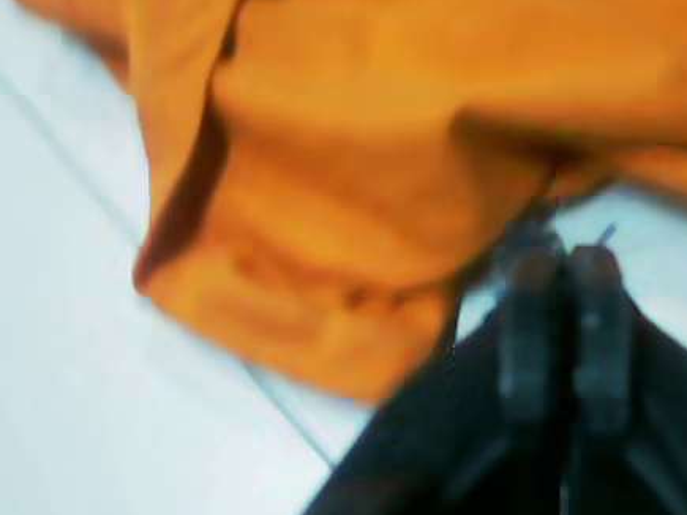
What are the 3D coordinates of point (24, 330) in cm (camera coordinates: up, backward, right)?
(-2.4, -29.2, -9.2)

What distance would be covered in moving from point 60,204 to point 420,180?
12.9 cm

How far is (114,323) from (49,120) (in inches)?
3.00

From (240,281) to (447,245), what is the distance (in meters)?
0.062

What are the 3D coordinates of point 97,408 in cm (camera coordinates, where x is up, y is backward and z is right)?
(-4.6, -27.6, -7.0)

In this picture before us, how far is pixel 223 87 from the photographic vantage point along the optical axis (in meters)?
0.255

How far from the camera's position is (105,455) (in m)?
0.270

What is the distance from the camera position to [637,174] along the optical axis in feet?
0.771

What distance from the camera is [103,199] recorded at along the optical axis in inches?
11.92

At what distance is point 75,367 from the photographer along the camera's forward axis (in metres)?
0.283

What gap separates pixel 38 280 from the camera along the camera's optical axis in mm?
298

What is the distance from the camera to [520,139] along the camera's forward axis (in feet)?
0.769

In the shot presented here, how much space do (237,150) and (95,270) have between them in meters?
0.064

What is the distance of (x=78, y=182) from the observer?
0.308 metres

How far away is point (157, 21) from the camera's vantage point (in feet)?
0.894

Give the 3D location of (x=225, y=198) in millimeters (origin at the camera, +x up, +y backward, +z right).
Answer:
(16, -267, -31)

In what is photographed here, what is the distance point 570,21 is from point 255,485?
0.155 meters
